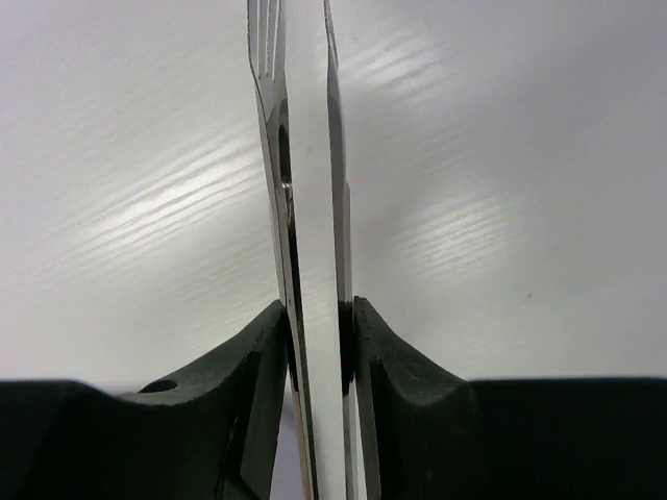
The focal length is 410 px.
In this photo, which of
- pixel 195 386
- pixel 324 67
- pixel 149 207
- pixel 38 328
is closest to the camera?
pixel 195 386

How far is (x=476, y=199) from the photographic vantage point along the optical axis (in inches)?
7.52

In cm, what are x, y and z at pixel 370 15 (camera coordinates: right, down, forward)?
(1.4, -9.8, 16.9)

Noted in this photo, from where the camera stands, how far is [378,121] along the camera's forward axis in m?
0.182

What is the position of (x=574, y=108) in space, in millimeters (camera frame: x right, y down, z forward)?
(104, -63, 177)

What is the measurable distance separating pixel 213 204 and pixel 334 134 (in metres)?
0.067

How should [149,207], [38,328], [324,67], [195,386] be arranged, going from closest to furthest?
[195,386]
[324,67]
[149,207]
[38,328]

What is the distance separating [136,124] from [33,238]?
8.3cm

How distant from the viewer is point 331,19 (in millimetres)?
170

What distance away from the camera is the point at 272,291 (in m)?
0.210

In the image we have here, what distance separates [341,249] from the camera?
0.196m

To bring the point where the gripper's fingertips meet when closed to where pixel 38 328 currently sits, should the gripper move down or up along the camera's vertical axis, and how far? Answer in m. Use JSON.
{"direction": "down", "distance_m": 0.022}

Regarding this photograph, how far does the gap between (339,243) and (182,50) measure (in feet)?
0.355

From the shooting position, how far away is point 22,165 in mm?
194

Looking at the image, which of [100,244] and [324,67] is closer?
[324,67]

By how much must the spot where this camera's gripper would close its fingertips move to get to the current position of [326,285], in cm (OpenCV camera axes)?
(0.1, -0.3, 4.9)

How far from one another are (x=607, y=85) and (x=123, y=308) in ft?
0.830

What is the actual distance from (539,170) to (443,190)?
0.044 metres

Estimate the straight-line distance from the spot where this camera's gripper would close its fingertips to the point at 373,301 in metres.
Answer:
0.065

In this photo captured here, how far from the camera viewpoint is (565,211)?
0.191m

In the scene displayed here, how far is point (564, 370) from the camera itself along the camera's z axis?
218mm

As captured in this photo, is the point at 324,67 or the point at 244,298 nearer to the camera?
the point at 324,67

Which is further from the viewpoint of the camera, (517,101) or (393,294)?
(393,294)

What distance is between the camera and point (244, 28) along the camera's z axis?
6.75 inches

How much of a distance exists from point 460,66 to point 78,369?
25.2 centimetres

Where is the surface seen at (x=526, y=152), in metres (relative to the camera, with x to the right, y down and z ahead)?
(0.086, -0.045, 0.184)

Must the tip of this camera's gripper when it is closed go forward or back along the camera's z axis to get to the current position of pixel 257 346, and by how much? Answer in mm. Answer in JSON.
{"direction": "back", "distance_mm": 51}
